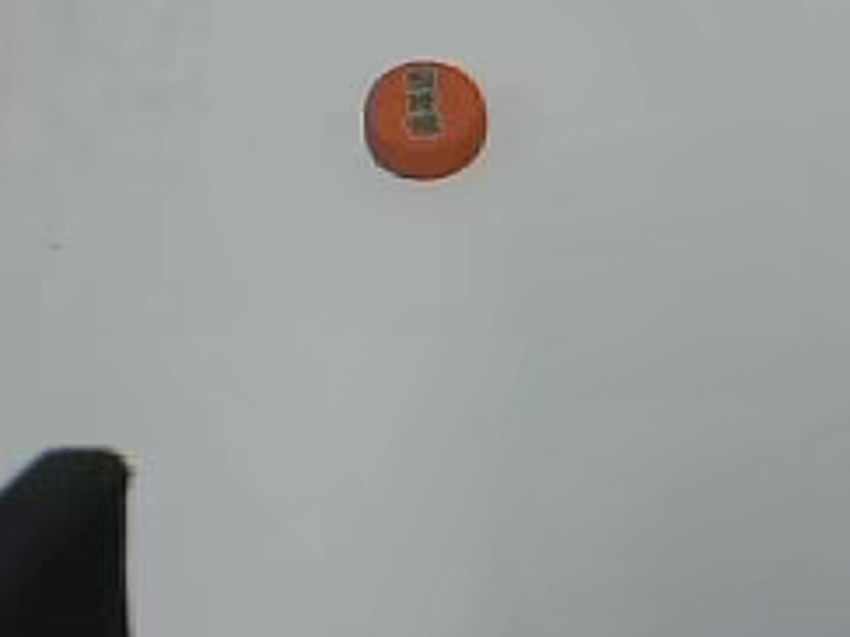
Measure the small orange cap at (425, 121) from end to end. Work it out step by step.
Actual size ~ 3.0 cm
Opposite edges: (425, 61), (425, 180)
Size in pixels = 180 - 61 = 119 px
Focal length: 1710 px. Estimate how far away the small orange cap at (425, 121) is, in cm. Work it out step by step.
Depth = focal length * actual size / size in pixels = 1710 * 3.0 / 119 = 43.1 cm
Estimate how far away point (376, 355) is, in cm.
38.1
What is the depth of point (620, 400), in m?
0.376
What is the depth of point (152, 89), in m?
0.424
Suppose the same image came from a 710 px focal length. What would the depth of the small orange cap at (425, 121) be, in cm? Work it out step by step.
Depth = focal length * actual size / size in pixels = 710 * 3.0 / 119 = 17.9 cm
